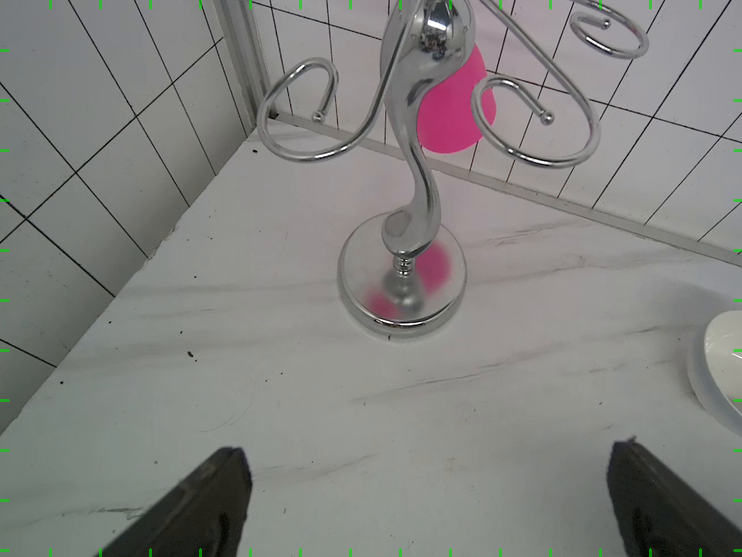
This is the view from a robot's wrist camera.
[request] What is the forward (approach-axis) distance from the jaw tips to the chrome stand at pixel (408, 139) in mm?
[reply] 219 mm ahead.
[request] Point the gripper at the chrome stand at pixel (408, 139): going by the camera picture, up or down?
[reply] Go up to aim at the chrome stand at pixel (408, 139).
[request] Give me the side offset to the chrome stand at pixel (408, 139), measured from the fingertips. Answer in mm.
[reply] Roughly 4 mm to the left for the chrome stand at pixel (408, 139).
